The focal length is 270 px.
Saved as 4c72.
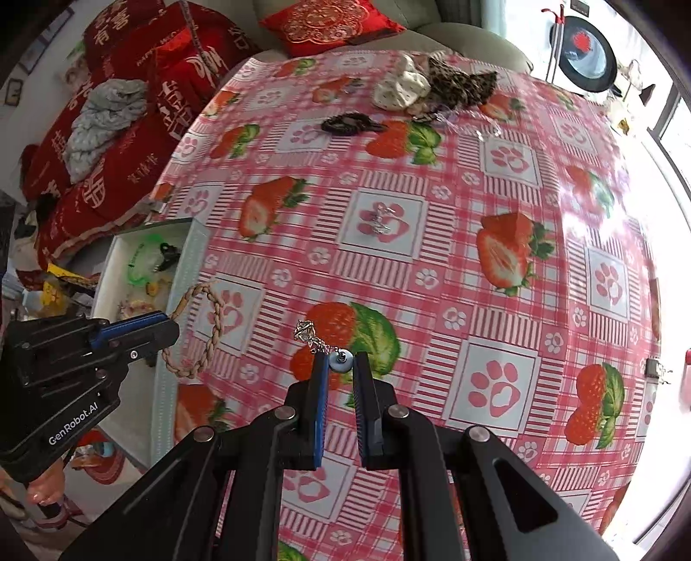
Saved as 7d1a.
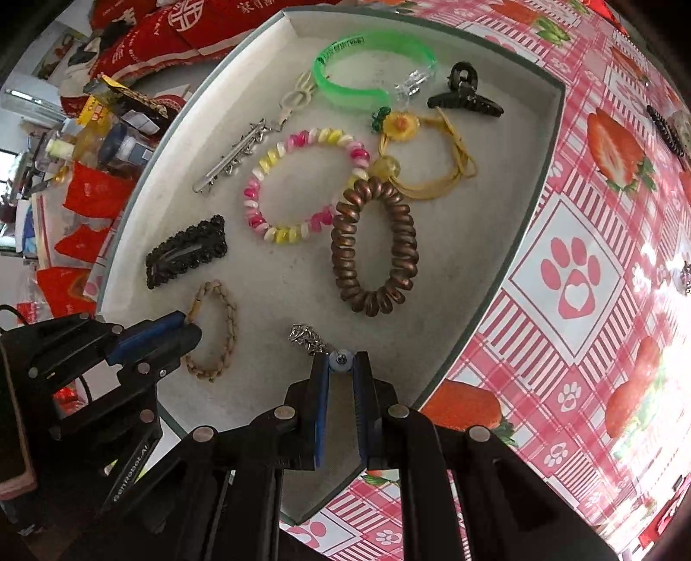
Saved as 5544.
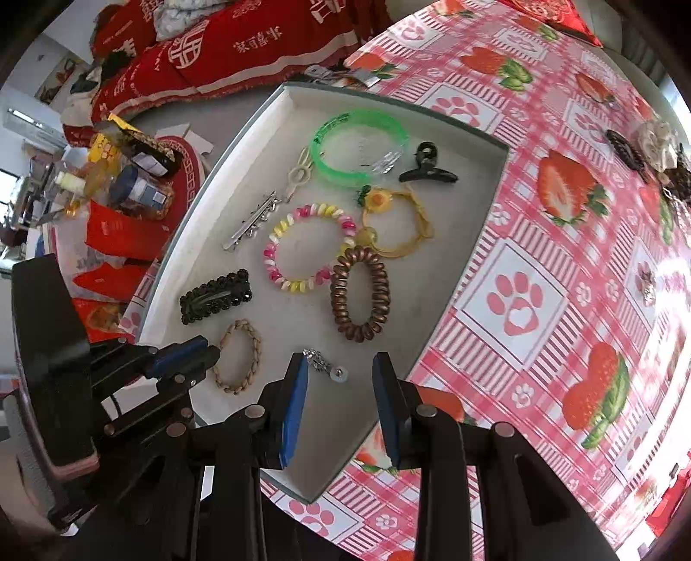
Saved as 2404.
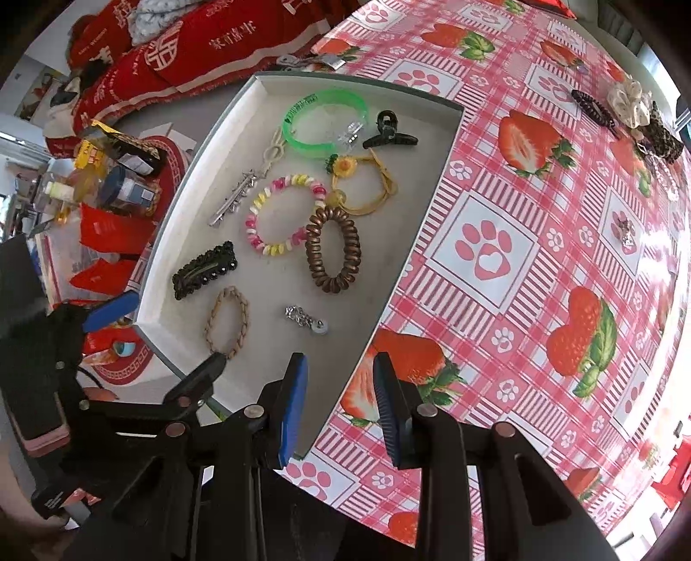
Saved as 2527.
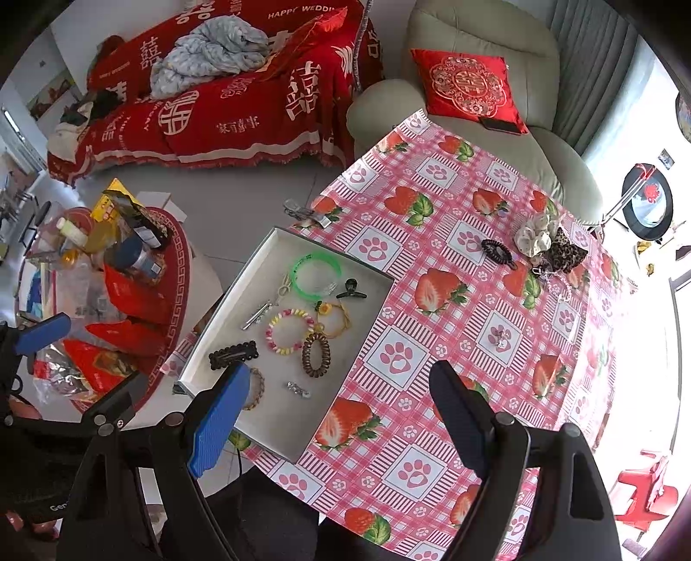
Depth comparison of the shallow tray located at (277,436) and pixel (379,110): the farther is pixel (379,110).
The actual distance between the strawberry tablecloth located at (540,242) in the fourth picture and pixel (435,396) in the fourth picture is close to 14.7 centimetres.
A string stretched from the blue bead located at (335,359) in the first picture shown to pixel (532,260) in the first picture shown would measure 20.4 centimetres.
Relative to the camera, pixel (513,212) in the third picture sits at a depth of 16.5 centimetres.
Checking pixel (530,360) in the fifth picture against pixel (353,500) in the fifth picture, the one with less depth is pixel (353,500) in the fifth picture.
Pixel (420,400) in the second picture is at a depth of 9.2 centimetres.
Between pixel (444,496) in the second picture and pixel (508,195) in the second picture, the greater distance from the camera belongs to pixel (508,195) in the second picture.
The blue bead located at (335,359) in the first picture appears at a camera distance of 11.8 centimetres.
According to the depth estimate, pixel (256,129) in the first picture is 33.8 centimetres from the camera.
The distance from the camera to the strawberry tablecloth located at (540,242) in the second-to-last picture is 16.3 centimetres.
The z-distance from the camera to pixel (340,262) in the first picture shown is 23.8 centimetres.
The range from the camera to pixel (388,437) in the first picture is 7.2 centimetres.
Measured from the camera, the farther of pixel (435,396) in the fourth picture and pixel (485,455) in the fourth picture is pixel (435,396) in the fourth picture.
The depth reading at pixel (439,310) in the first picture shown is 20.5 centimetres.
